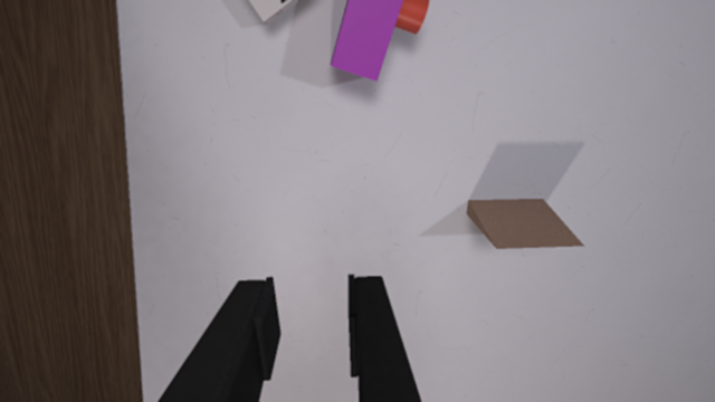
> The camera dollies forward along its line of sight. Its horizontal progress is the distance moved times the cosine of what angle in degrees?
66°.
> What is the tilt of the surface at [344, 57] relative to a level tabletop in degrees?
0°.
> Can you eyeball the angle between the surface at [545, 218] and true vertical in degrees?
12°.
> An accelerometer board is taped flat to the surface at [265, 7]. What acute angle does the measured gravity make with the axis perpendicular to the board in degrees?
0°.
